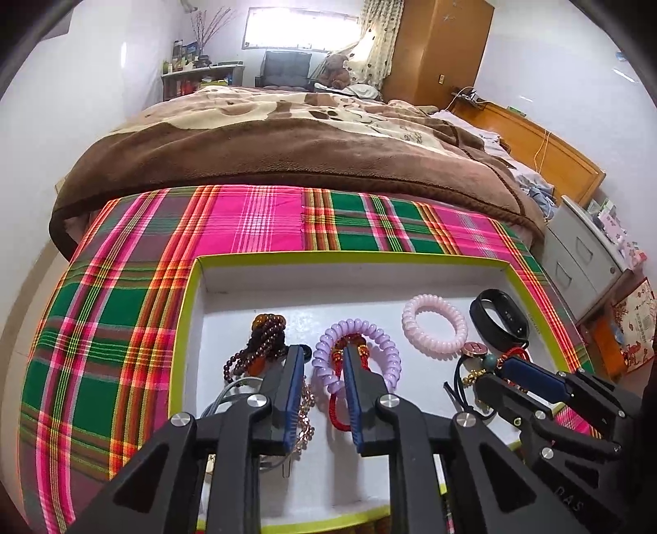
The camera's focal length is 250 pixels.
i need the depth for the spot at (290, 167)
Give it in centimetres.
Looks like 51.1 cm.
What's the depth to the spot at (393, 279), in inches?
That's 7.5 in.
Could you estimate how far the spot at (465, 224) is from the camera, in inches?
Roughly 12.0 in from the viewpoint.
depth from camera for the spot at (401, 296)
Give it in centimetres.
The camera is 19.1 cm from the spot at (401, 296).
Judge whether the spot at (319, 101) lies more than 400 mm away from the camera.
yes
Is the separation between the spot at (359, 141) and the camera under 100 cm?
yes
